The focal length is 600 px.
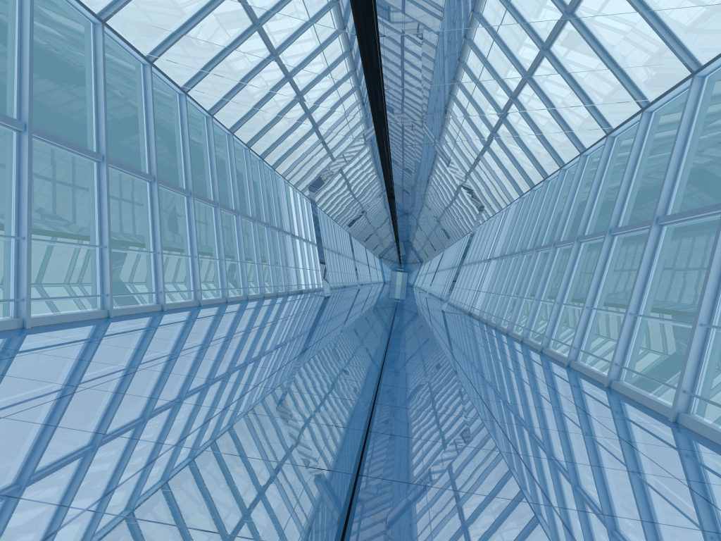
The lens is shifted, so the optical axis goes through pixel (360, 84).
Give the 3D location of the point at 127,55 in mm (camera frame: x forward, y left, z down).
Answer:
(40027, 15672, -1970)

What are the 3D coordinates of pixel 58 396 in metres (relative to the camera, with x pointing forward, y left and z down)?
(3.94, 1.99, 2.06)

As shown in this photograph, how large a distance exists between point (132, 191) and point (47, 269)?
7.05 meters

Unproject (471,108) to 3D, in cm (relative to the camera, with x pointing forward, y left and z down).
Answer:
(992, -185, 40)

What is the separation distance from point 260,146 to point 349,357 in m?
11.3

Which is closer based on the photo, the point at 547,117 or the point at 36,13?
the point at 547,117

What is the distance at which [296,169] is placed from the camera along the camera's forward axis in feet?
68.2

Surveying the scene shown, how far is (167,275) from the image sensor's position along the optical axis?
92.2 feet

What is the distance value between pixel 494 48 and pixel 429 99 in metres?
2.08

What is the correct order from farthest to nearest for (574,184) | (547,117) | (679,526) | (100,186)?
(574,184) > (547,117) > (100,186) > (679,526)

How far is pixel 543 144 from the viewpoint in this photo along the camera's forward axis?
13260 millimetres

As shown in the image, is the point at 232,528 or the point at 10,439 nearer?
the point at 232,528

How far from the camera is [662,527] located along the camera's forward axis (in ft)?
9.69

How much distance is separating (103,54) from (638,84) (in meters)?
8.57

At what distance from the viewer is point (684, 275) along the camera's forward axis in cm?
2714

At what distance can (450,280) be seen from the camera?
40387 millimetres

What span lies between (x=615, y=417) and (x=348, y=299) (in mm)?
18844

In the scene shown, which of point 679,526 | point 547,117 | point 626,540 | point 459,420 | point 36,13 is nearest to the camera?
point 626,540

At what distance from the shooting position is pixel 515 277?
17.7 m

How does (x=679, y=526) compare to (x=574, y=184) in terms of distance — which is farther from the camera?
(x=574, y=184)

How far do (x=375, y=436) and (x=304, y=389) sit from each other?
4.52 feet

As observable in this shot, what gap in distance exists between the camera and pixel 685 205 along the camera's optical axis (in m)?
29.6

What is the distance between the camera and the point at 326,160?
1653 centimetres
